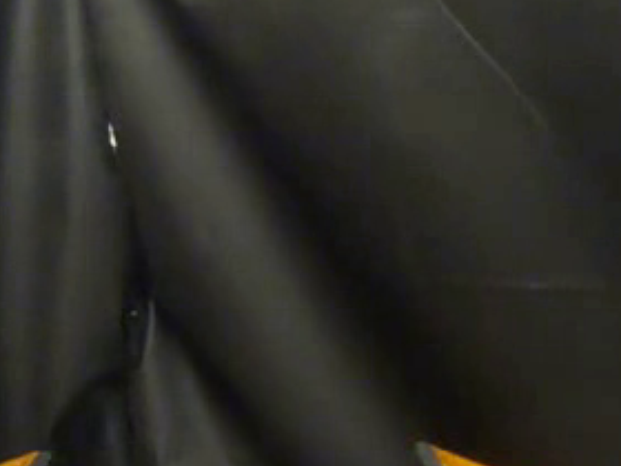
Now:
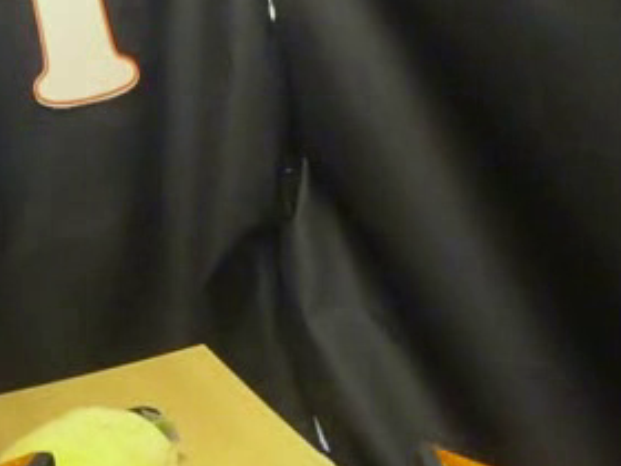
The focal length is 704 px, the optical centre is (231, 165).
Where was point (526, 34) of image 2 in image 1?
[392, 154]
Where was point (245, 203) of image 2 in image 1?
[89, 347]
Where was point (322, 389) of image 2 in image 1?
out of view
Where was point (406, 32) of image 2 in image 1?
[257, 156]
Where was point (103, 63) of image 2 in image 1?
out of view
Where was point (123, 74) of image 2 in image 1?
out of view
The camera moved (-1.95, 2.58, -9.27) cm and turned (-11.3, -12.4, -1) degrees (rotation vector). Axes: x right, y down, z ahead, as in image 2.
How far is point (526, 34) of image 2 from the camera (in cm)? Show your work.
In image 1: (392, 154)
Lens distortion: too large to triangulate
Depth ≈ 74.6 cm
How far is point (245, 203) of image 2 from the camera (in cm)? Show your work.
In image 1: (89, 347)
Lens distortion: too large to triangulate
Depth ≈ 111.2 cm
